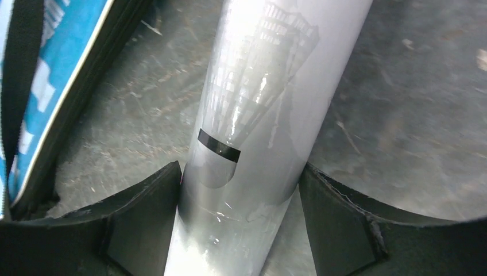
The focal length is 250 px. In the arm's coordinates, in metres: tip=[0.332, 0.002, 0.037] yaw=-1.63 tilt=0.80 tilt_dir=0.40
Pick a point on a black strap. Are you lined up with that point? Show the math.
Black strap: pixel (24, 38)
Spot straight below the gripper: (239, 166)
Offset right in the picture ≈ -0.164 m
Offset up in the picture ≈ 0.082 m
Picture right, in the arm's axes = (cos(yaw), sin(yaw)) = (cos(-1.63), sin(-1.63)) = (-0.059, -0.998)
Picture up, in the arm's axes = (-sin(yaw), cos(yaw)) = (0.998, -0.059)
Move = offset right · picture right + offset up · picture up = -0.164 · (-0.059, -0.998) + 0.082 · (0.998, -0.059) = (0.092, 0.159) m
New position = tip + move = (0.332, 0.002) + (0.092, 0.159) = (0.424, 0.161) m
Distance to move = √(0.092² + 0.159²) = 0.184 m
Lined up (within 0.02 m)? 0.184 ≥ 0.02, so no
